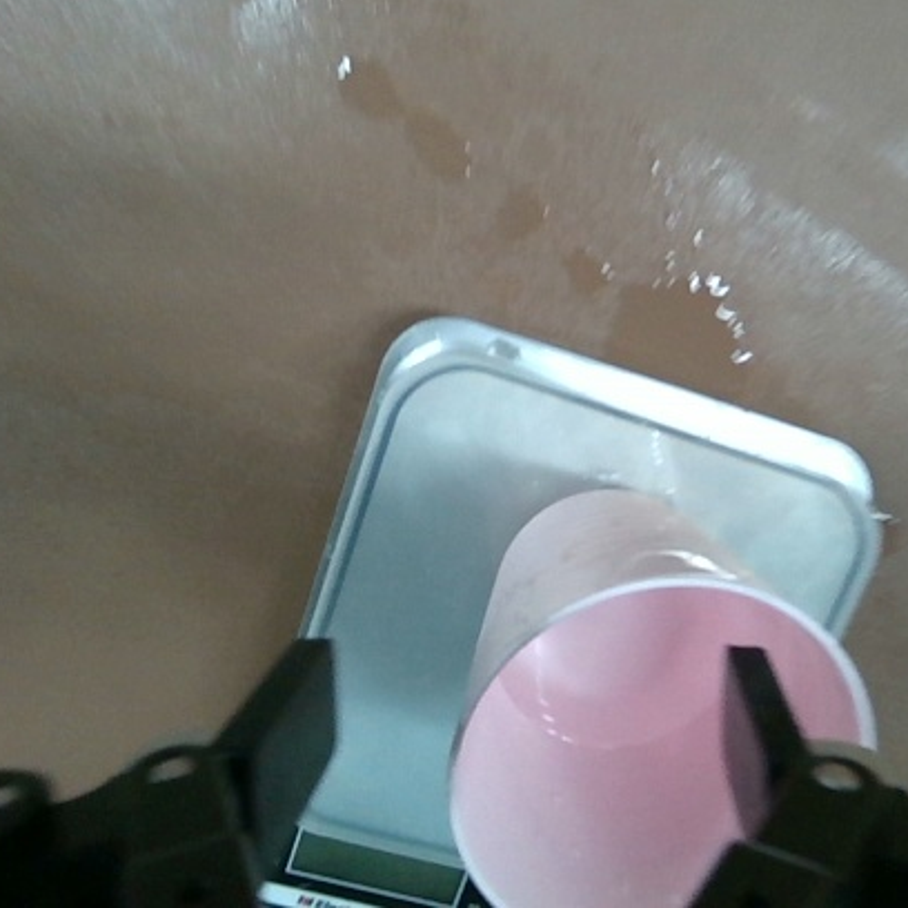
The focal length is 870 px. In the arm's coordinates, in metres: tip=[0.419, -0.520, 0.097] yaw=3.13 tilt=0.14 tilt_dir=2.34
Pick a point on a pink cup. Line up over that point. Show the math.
Pink cup: at (622, 788)
Where the gripper would land: (517, 524)
Gap right in the image ≈ 0.021 m
Gap up in the image ≈ -0.037 m
Image right, in the arm's axes = (cos(yaw), sin(yaw)) = (cos(3.13), sin(3.13)) = (-1.000, 0.012)
Image up, in the arm's axes = (-sin(yaw), cos(yaw)) = (-0.012, -1.000)
Move = gap right × image right + gap up × image up = 0.021 × (-1.000, 0.012) + (-0.037) × (-0.012, -1.000) = (-0.021, 0.037) m
New position = tip + move = (0.419, -0.520) + (-0.021, 0.037) = (0.398, -0.483) m
Distance to move = √((-0.021)² + 0.037²) = 0.043 m
Lined up to begin with (within 0.02 m)? 0.043 ≥ 0.02, so no
